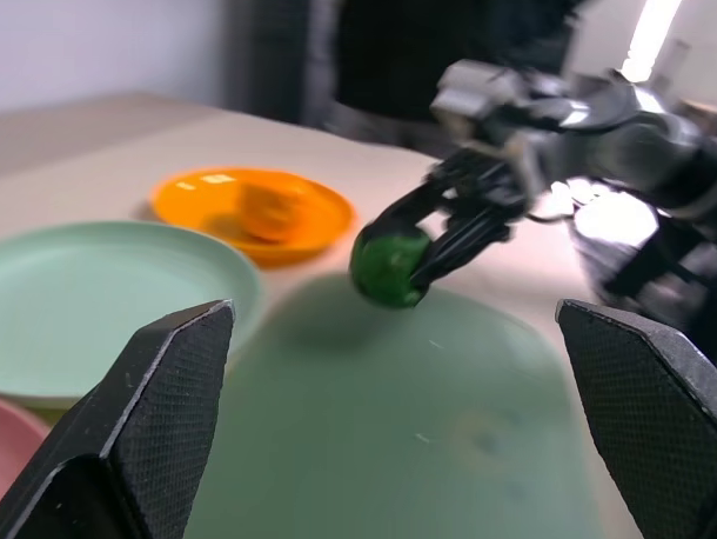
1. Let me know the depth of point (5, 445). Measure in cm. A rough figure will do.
20 cm
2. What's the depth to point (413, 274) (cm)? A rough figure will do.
30 cm
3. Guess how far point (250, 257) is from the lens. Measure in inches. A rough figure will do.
15 in
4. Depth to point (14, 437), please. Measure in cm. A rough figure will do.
20 cm
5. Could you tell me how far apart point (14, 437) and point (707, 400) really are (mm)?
247 mm
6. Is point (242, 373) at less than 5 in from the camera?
No
